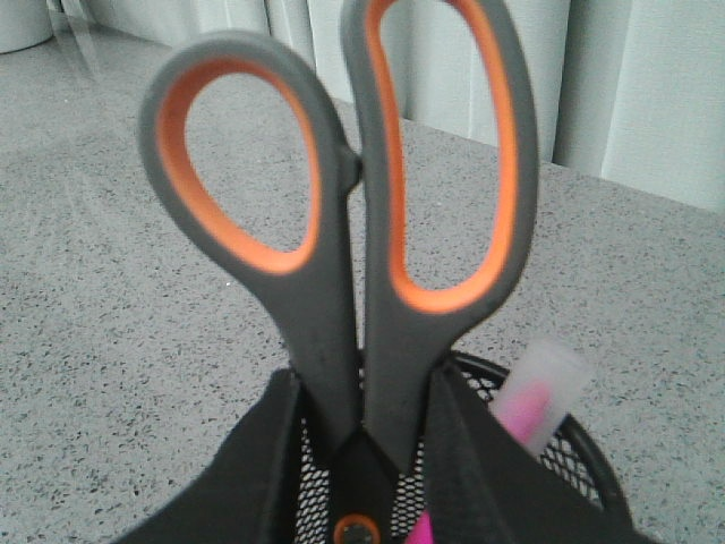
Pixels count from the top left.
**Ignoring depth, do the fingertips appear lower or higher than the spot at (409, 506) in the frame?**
higher

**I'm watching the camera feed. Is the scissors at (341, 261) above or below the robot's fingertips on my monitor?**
above

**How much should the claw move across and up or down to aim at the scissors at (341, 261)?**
0.5 centimeters to the left, 3.9 centimeters up

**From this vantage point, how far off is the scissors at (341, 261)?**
9.2 centimeters

